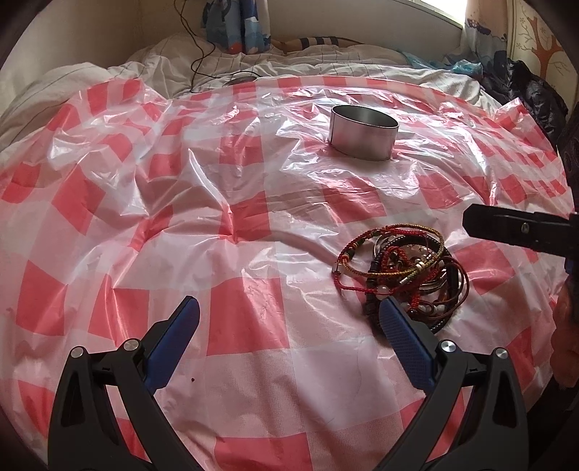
The range from the camera to the surface at (436, 92) is 45.0 cm.
The estimated depth of the surface at (277, 319) from the camera is 13.6 cm.
For the surface at (387, 204) versus the surface at (276, 307), closer to the camera is the surface at (276, 307).
Measured point to point, the surface at (420, 373) and the surface at (276, 307) are 10.0 cm apart.
Of the surface at (219, 117) and the surface at (447, 317), the camera is farther from the surface at (219, 117).
As far as I can tell, the surface at (420, 373) is 6.1 cm from the camera.
The surface at (219, 117) lies at a distance from the surface at (436, 92) of about 61.6 cm.
